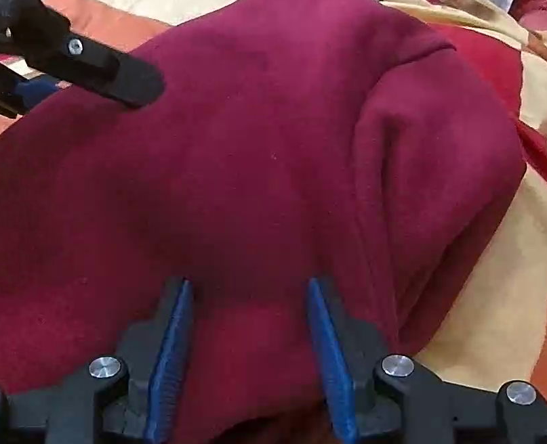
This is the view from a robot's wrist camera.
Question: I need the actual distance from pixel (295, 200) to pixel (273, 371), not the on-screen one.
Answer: 53 mm

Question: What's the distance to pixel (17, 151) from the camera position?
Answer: 134 mm

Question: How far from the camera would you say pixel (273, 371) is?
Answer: 106 mm

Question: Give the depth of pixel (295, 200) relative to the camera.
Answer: 130 mm

